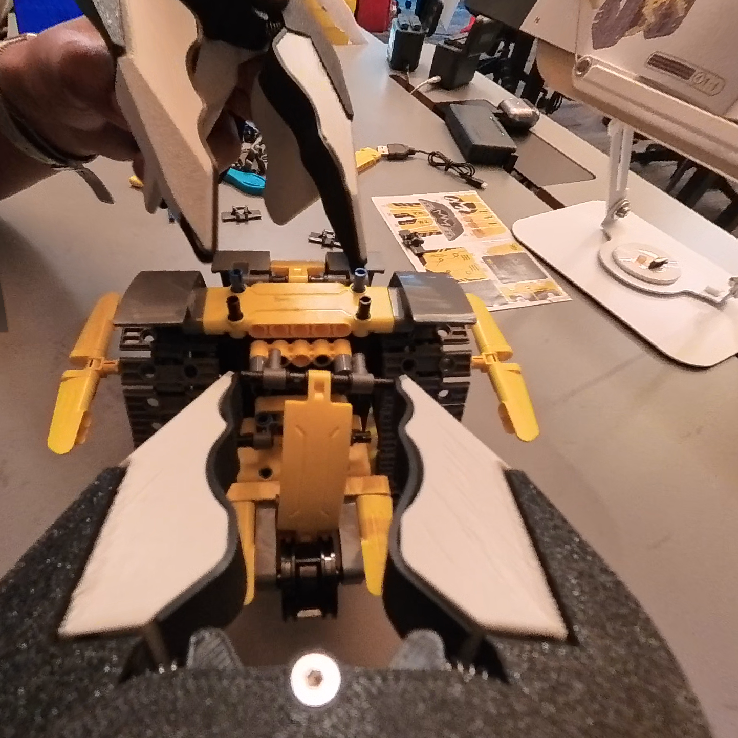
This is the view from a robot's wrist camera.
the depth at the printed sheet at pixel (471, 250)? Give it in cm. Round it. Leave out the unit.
44

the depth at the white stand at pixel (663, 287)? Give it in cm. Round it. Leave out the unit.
43

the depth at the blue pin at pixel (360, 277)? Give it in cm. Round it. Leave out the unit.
17

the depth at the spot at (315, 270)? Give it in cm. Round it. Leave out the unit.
18

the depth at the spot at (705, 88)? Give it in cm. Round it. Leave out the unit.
31

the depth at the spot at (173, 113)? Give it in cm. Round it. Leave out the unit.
14

